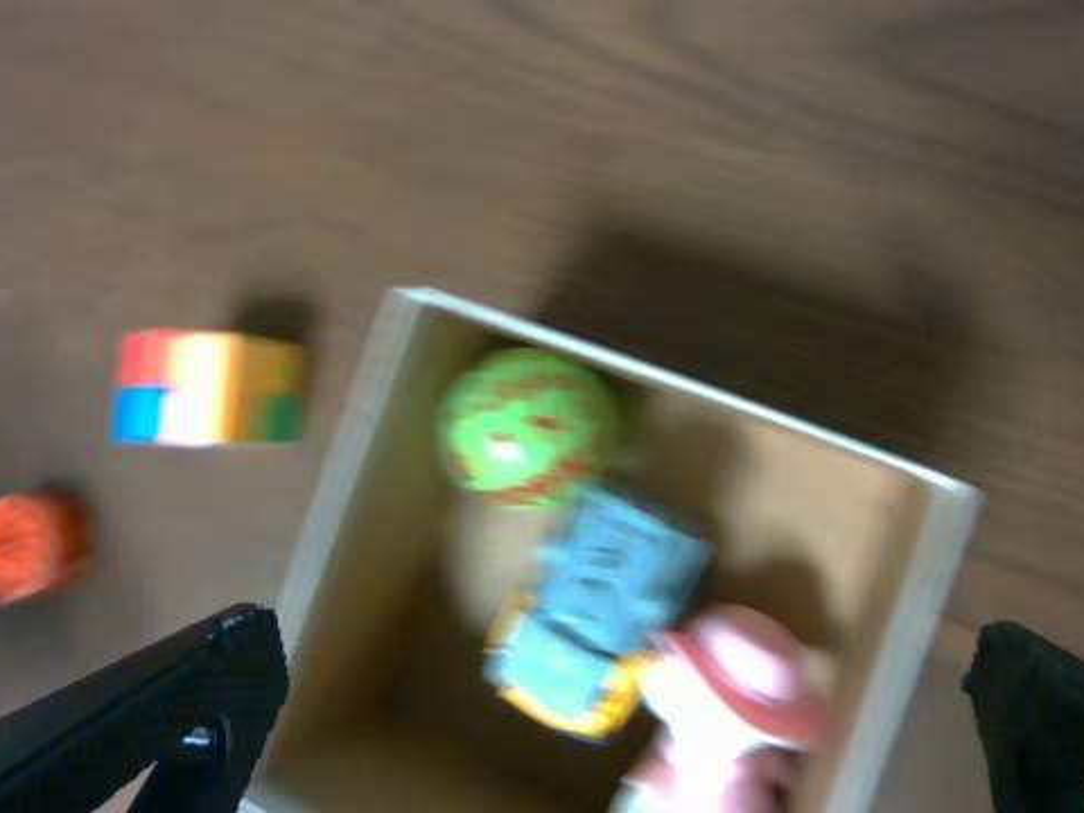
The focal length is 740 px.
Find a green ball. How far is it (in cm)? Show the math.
Location: (529, 409)
Opposite edges: (448, 393), (605, 462)
Size in the image = sqrt((605 - 448)^2 + (462 - 393)^2) = 171 px
Actual size ≈ 6.7 cm
Distance from the camera = focal length * actual size / size in the image = 740 * 6.7 / 171 = 29.0 cm
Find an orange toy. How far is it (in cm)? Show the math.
Location: (23, 534)
Opposite edges: (3, 496), (35, 596)
Size in the image = sqrt((35 - 3)^2 + (596 - 496)^2) = 105 px
Actual size ≈ 5.3 cm
Distance from the camera = focal length * actual size / size in the image = 740 * 5.3 / 105 = 37.4 cm
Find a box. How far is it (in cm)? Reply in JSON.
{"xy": [836, 520], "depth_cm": 30.7}
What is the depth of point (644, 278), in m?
0.332
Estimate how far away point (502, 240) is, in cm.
34.7
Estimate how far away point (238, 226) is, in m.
0.376
